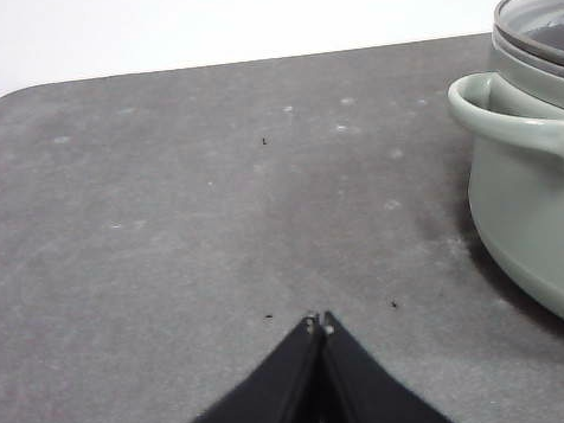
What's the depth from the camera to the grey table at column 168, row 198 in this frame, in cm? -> Approx. 44.7 centimetres.
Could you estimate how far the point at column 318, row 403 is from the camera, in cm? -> Approx. 11.6 centimetres.
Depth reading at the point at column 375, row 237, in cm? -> Approx. 36.5 centimetres.
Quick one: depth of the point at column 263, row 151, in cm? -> Approx. 50.1 centimetres.
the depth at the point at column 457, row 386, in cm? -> Approx. 25.3 centimetres.
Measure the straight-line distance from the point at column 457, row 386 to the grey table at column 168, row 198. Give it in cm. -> Approx. 27.9 centimetres.
